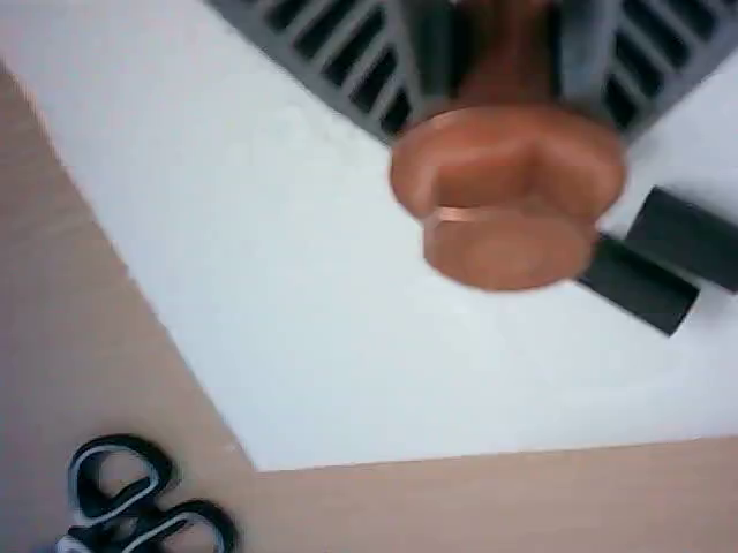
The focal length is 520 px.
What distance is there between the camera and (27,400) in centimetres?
23.4

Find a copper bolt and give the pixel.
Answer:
[507, 190]

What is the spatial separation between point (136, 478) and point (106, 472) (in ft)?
0.04

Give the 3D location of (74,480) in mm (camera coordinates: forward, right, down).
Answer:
(227, -122, 91)

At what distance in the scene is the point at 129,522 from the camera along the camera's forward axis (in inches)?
9.18

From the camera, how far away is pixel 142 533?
230 mm

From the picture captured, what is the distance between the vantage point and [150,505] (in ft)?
0.78

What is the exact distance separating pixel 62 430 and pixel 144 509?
2.02 inches

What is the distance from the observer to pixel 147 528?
0.759 ft

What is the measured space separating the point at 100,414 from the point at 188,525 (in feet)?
0.21

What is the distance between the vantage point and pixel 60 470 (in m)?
0.23

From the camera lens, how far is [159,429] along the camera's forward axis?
0.782ft

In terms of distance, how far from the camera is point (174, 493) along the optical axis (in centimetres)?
24.3

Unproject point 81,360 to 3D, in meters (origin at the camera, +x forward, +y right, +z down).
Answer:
(0.236, -0.123, 0.040)

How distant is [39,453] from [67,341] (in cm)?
5.1
